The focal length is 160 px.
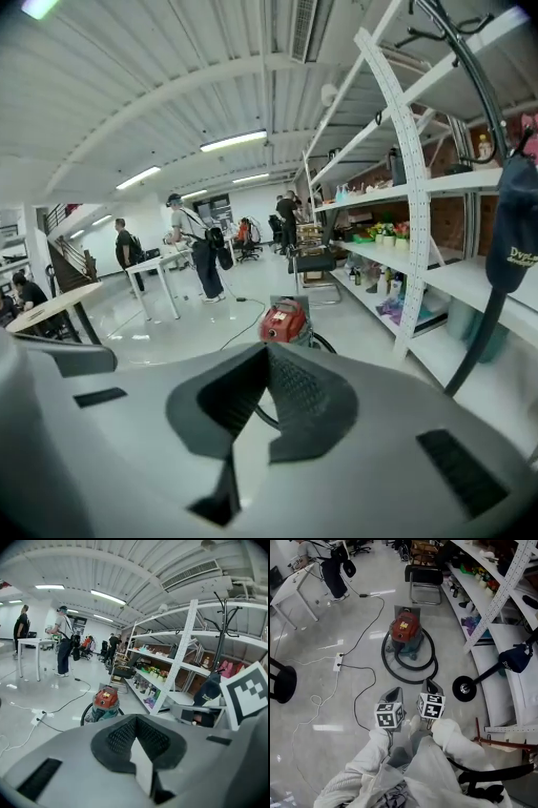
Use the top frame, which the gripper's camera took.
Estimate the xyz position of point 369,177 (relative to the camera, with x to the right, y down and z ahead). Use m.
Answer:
(1.328, -1.182, 1.721)

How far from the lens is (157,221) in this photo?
4495 millimetres

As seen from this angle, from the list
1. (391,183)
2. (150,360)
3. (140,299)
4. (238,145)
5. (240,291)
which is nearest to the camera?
(391,183)

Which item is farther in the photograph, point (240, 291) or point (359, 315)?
point (240, 291)

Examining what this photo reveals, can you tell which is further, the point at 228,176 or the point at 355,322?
the point at 228,176

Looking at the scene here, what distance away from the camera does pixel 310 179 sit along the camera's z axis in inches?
91.52

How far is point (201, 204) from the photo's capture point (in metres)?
5.20

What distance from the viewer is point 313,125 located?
2.72 meters

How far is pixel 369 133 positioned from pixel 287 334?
4.327 ft

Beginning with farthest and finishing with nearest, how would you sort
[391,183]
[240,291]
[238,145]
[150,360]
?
[238,145] > [240,291] > [150,360] > [391,183]

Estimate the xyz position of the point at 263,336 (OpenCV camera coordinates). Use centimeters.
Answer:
(-3.0, 37.5, 84.2)

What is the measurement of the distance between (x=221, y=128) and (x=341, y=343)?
3.81 meters

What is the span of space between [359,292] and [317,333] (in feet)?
1.94

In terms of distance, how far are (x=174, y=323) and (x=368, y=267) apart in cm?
251.1

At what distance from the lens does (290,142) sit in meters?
3.43

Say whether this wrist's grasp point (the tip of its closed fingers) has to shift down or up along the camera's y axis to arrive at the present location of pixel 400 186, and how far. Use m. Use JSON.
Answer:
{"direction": "up", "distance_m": 0.484}

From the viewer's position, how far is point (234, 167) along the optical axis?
14.821 feet

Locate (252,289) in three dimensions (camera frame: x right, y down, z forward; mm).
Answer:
(-254, 321, 2459)

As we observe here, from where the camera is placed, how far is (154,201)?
14.339ft

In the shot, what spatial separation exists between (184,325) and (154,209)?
4772 mm

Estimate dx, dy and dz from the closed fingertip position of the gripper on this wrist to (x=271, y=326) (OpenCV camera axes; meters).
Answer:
(0.026, 0.258, 0.704)

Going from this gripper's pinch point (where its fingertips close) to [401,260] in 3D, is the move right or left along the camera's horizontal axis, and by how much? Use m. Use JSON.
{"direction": "right", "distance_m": 0.851}

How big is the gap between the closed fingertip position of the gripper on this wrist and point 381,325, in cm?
149.5

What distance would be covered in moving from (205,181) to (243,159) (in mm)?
1749

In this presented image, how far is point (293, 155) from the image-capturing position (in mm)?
4288

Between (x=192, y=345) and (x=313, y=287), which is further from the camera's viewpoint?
(x=313, y=287)

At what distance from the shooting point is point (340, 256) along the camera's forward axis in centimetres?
232.5
